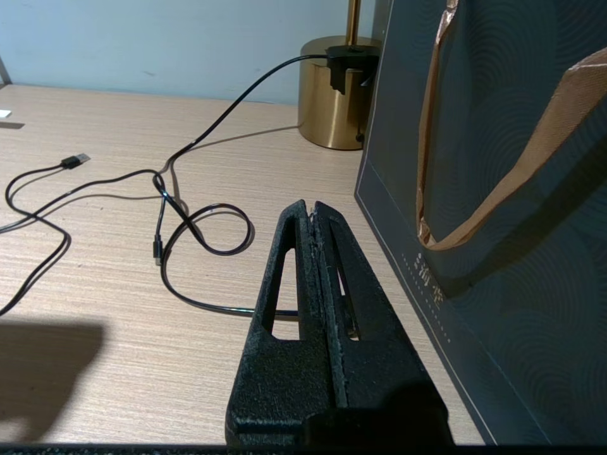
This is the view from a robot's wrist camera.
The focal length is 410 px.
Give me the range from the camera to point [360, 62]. 45.4 centimeters.
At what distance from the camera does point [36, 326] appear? 31.2 centimeters.
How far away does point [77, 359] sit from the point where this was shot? 29.4 centimeters.
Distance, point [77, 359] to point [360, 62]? 39.7 centimeters.
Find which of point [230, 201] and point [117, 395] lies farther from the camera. Point [230, 201].
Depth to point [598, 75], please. 13.9 centimeters.
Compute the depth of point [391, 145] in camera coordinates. 35.4 centimeters.
